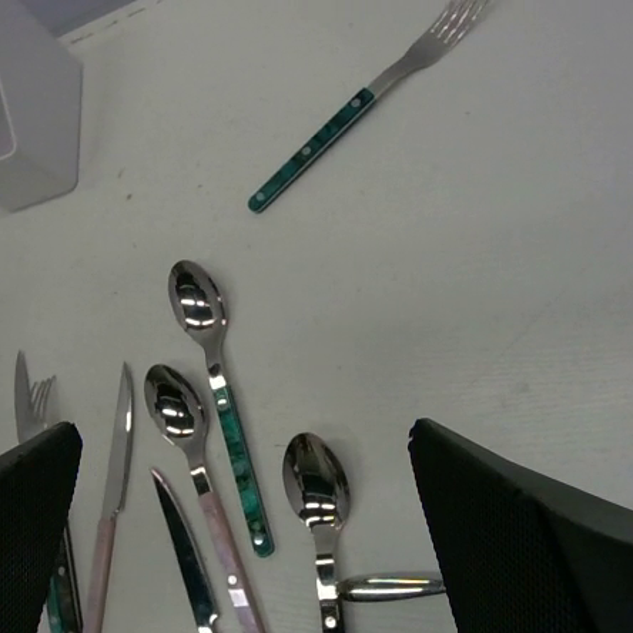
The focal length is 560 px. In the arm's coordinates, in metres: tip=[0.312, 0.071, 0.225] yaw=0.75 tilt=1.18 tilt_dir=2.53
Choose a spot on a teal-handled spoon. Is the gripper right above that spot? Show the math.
Teal-handled spoon: pixel (228, 421)
Spot straight below the gripper: (412, 460)
Gap right in the picture: about -0.118 m
Gap up in the picture: about 0.028 m
Picture right, in the arm's axes = (cos(yaw), sin(yaw)) = (cos(0.75), sin(0.75)) = (0.732, 0.682)
Picture up, in the arm's axes = (-sin(yaw), cos(yaw)) = (-0.682, 0.732)
Move = gap right * picture right + gap up * picture up = -0.118 * (0.732, 0.682) + 0.028 * (-0.682, 0.732) = (-0.105, -0.060) m
New position = tip + move = (0.312, 0.071) + (-0.105, -0.060) = (0.207, 0.011) m
Length of the move = sqrt((-0.105)^2 + (-0.060)^2) = 0.121 m
Lined up (within 0.02 m)? 0.121 >= 0.02, so no
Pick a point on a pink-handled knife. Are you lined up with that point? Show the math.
Pink-handled knife: pixel (114, 501)
Spot straight below the gripper: (412, 460)
Gap right in the picture: about -0.219 m
Gap up in the picture: about -0.025 m
Picture right, in the arm's axes = (cos(yaw), sin(yaw)) = (cos(0.75), sin(0.75)) = (0.732, 0.682)
Picture up, in the arm's axes = (-sin(yaw), cos(yaw)) = (-0.682, 0.732)
Move = gap right * picture right + gap up * picture up = -0.219 * (0.732, 0.682) + (-0.025) * (-0.682, 0.732) = (-0.143, -0.168) m
New position = tip + move = (0.312, 0.071) + (-0.143, -0.168) = (0.169, -0.097) m
Length of the move = sqrt((-0.143)^2 + (-0.168)^2) = 0.221 m
Lined up (within 0.02 m)? 0.221 >= 0.02, so no
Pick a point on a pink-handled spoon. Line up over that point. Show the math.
Pink-handled spoon: pixel (211, 528)
Spot straight below the gripper: (412, 460)
Gap right in the picture: about -0.132 m
Gap up in the picture: about -0.042 m
Picture right, in the arm's axes = (cos(yaw), sin(yaw)) = (cos(0.75), sin(0.75)) = (0.732, 0.682)
Picture up, in the arm's axes = (-sin(yaw), cos(yaw)) = (-0.682, 0.732)
Move = gap right * picture right + gap up * picture up = -0.132 * (0.732, 0.682) + (-0.042) * (-0.682, 0.732) = (-0.068, -0.121) m
New position = tip + move = (0.312, 0.071) + (-0.068, -0.121) = (0.244, -0.050) m
Length of the move = sqrt((-0.068)^2 + (-0.121)^2) = 0.139 m
Lined up before moving (within 0.02 m)? 0.139 >= 0.02, so no
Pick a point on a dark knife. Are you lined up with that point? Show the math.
Dark knife: pixel (191, 572)
Spot straight below the gripper: (412, 460)
Gap right in the picture: about -0.150 m
Gap up in the picture: about -0.071 m
Picture right, in the arm's axes = (cos(yaw), sin(yaw)) = (cos(0.75), sin(0.75)) = (0.732, 0.682)
Picture up, in the arm's axes = (-sin(yaw), cos(yaw)) = (-0.682, 0.732)
Move = gap right * picture right + gap up * picture up = -0.150 * (0.732, 0.682) + (-0.071) * (-0.682, 0.732) = (-0.061, -0.154) m
New position = tip + move = (0.312, 0.071) + (-0.061, -0.154) = (0.251, -0.083) m
Length of the move = sqrt((-0.061)^2 + (-0.154)^2) = 0.166 m
Lined up (within 0.02 m)? 0.166 >= 0.02, so no
